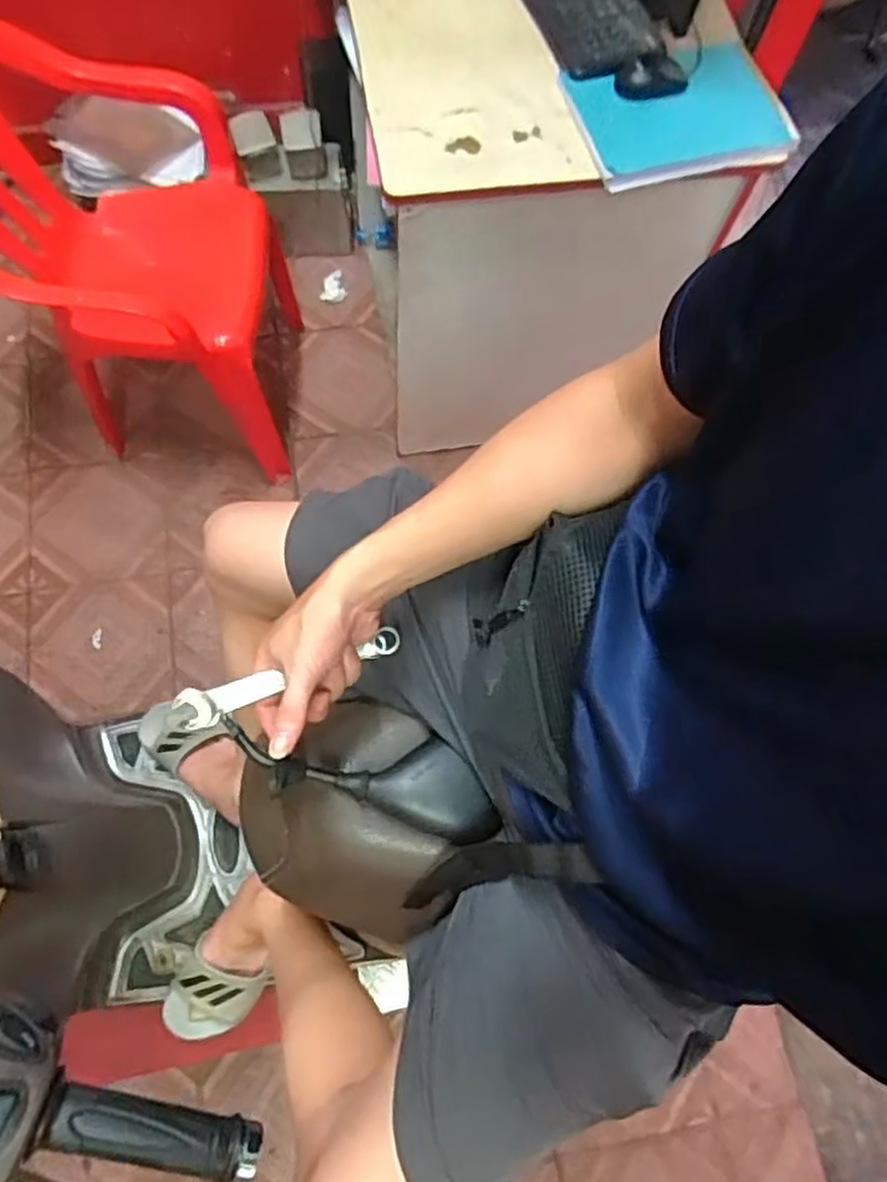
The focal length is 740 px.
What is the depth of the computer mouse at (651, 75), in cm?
106.4
